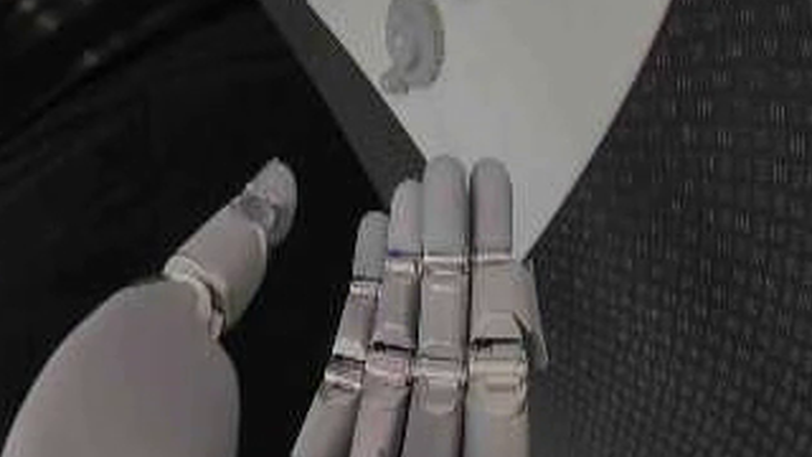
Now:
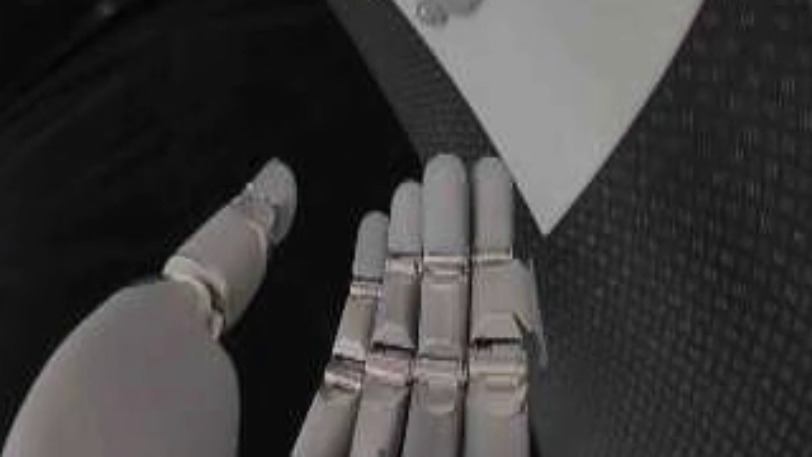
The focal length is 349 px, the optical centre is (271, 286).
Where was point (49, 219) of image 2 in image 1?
[30, 267]
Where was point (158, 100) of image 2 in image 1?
[138, 152]
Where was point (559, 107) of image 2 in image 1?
[508, 167]
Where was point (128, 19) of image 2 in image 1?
[109, 70]
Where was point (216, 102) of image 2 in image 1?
[195, 156]
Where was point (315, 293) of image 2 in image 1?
[292, 342]
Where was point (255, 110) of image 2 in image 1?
[231, 164]
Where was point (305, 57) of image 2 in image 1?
[280, 111]
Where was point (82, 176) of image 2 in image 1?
[63, 225]
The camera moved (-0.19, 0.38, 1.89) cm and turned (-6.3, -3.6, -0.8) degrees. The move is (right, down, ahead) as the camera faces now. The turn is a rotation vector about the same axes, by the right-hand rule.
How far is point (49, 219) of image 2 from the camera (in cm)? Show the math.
Match in image 1: (30, 267)
Lens distortion: too large to triangulate
Estimated depth ≈ 80.9 cm
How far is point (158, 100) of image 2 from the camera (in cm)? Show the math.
Match in image 1: (138, 152)
Lens distortion: too large to triangulate
Estimated depth ≈ 87.1 cm
